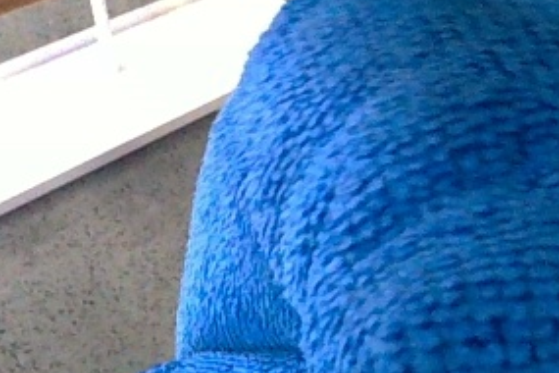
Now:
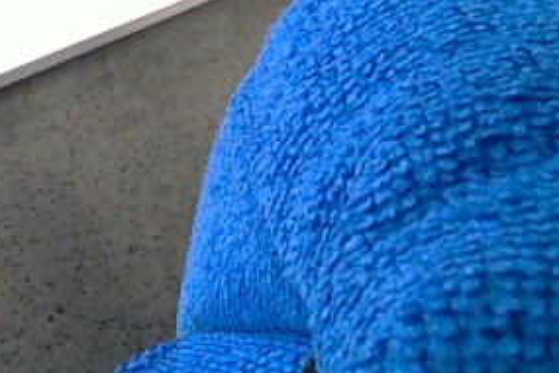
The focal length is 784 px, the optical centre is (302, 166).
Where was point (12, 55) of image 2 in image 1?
[31, 172]
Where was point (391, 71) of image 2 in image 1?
moved
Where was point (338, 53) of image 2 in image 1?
moved
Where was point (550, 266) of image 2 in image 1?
on the gripper
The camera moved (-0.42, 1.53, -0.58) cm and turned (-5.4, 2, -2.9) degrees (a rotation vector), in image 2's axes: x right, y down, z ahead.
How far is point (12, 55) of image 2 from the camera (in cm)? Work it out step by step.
Match in image 1: (31, 172)
Lens distortion: small
Corrected for the turn = (31, 172) rotated by (5.4, -2, 2.9) degrees = (1, 83)
Parallax in y = 83 − 55 = 28 px
Pixels from centre = 83 − 166 = -83 px
Depth = (focal length × move down − pixels from centre × move ahead) ÷ parallax = (784 × 1.53 − (-83) × (-0.58)) ÷ 28 = (1199.52 − 48.14) ÷ 28 = 1151.38 ÷ 28 = 41.1 cm
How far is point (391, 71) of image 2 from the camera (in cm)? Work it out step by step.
Match in image 1: it moved, so can't triangulate
Estimated depth ≈ 8.0 cm
